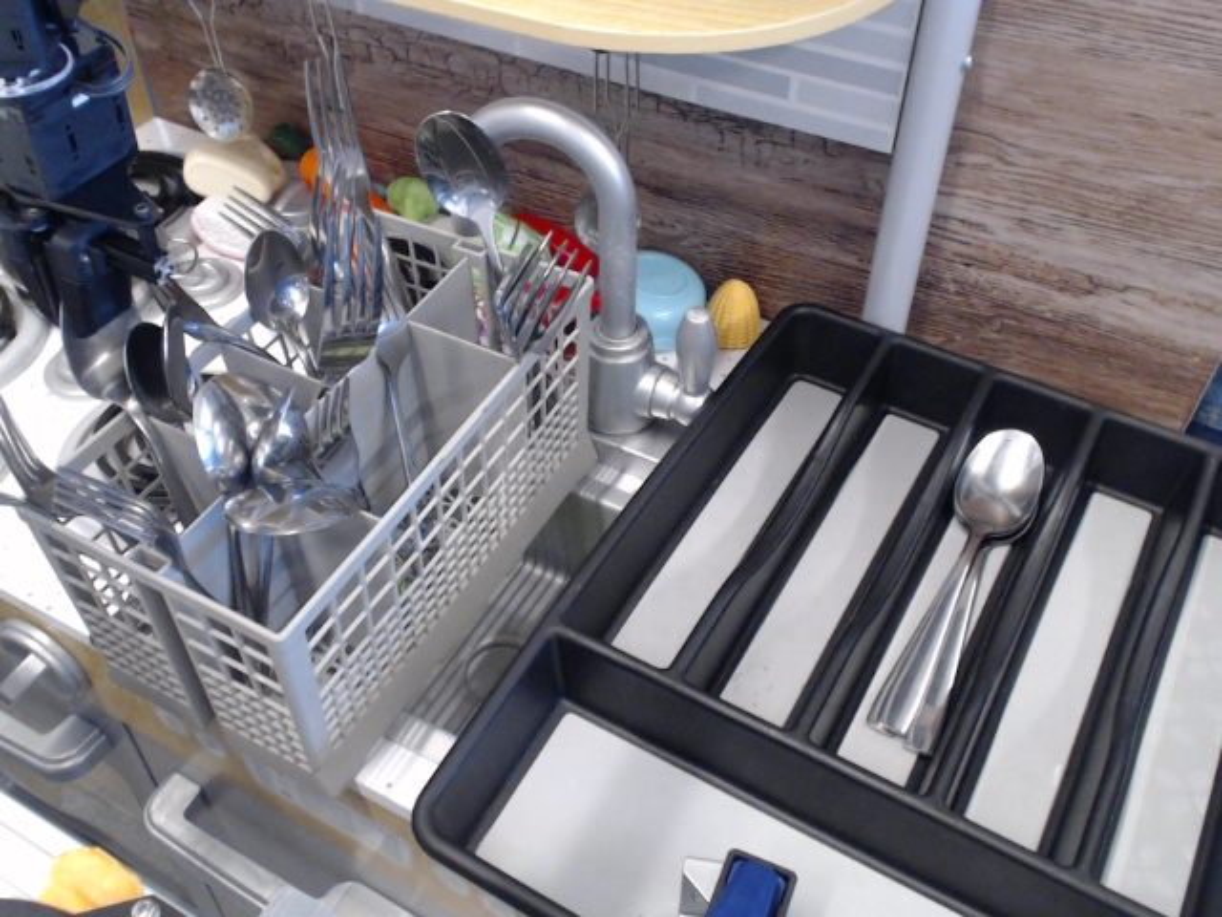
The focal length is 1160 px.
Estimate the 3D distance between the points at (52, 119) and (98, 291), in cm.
7.5
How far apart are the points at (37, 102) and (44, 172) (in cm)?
2.6
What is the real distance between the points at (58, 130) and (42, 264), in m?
0.071
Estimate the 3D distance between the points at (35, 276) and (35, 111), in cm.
8.3
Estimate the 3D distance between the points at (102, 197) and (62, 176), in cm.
1.5
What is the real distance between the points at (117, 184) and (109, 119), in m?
0.024
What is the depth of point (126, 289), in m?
0.467
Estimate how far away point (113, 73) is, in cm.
42.1
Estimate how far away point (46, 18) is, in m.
0.388
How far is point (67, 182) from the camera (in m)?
0.422
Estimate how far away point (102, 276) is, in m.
0.456
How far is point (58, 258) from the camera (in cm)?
43.3
